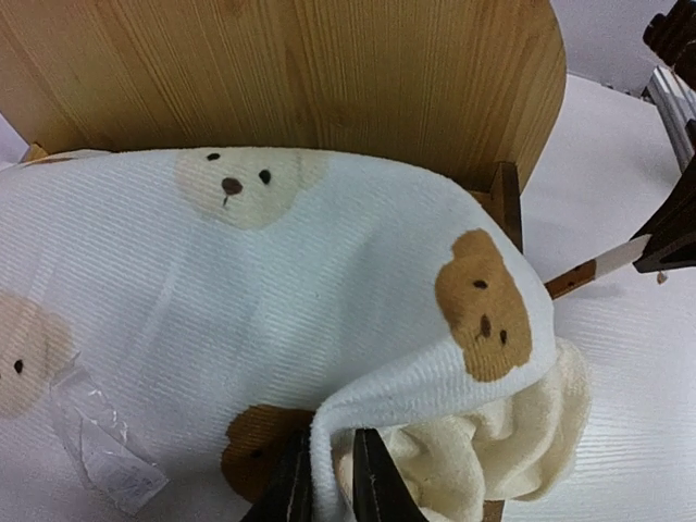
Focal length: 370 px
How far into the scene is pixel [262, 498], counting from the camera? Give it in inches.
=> 2.4 in or so.
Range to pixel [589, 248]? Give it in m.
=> Approximately 0.251 m.
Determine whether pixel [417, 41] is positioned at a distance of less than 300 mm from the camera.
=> yes
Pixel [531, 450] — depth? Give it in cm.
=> About 10.6 cm from the camera.
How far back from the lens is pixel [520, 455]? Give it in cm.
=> I'd estimate 10.7 cm.
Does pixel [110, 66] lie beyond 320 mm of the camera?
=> no
